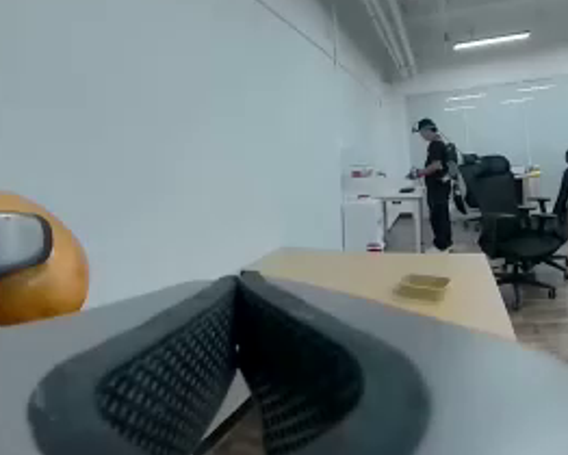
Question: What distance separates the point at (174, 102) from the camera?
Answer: 100.3 cm.

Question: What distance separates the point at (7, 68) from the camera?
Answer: 50.7 cm.

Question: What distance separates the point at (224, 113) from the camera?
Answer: 126.7 cm.

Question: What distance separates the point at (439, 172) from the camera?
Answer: 363.8 cm.

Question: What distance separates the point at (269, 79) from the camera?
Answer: 159.7 cm.

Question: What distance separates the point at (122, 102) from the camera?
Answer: 81.2 cm.

